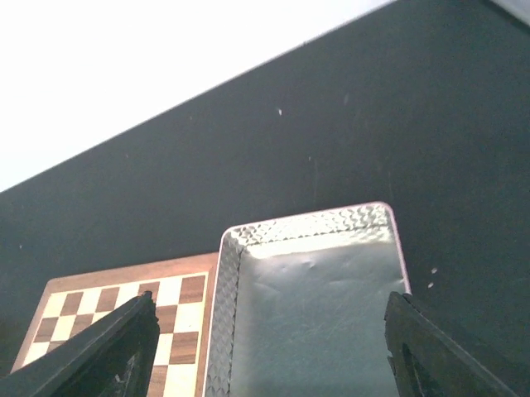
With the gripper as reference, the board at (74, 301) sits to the left.
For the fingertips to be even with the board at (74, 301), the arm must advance 24 cm.
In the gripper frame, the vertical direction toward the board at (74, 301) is down.
